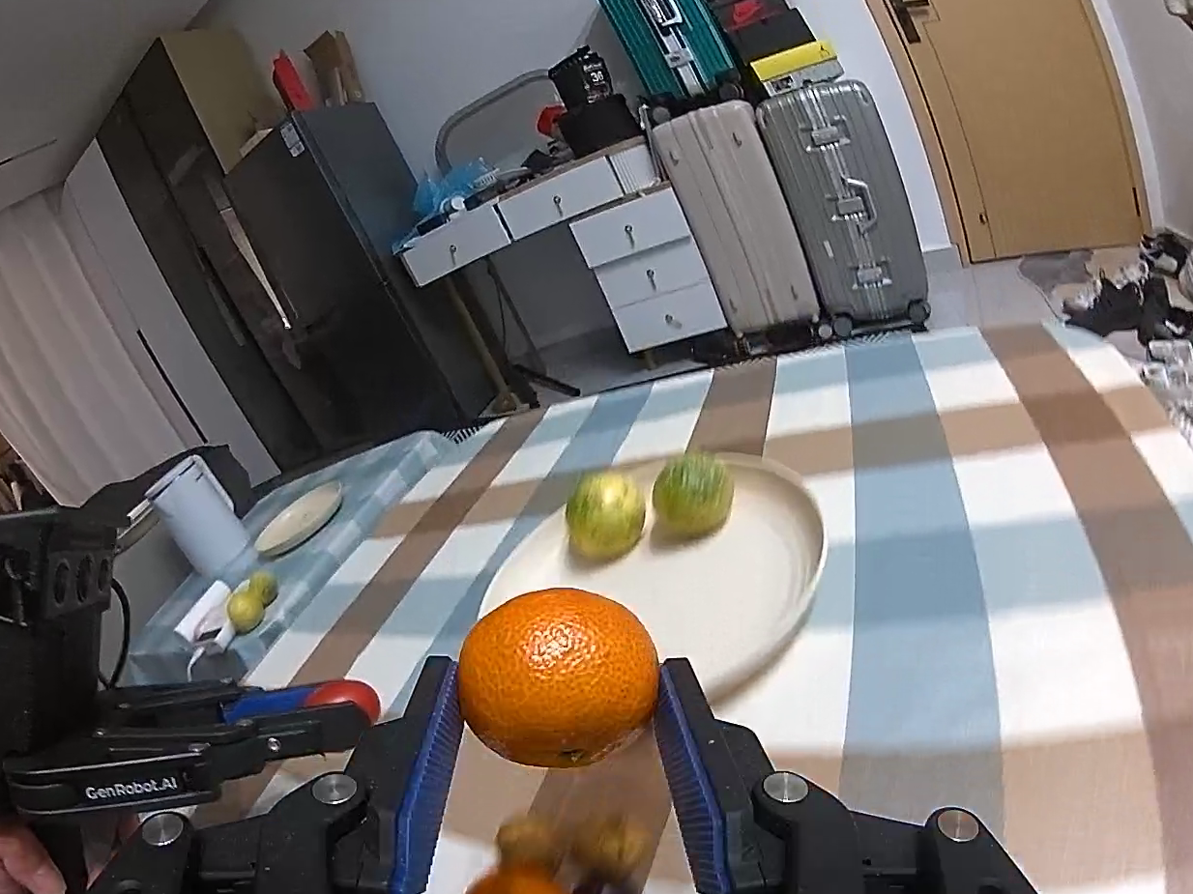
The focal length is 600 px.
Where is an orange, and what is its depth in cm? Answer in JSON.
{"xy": [558, 672], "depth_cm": 11.9}
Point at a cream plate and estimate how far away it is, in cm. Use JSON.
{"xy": [311, 510], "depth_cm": 115.3}
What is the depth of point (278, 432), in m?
3.469
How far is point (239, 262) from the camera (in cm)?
268.6
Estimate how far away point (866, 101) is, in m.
1.335
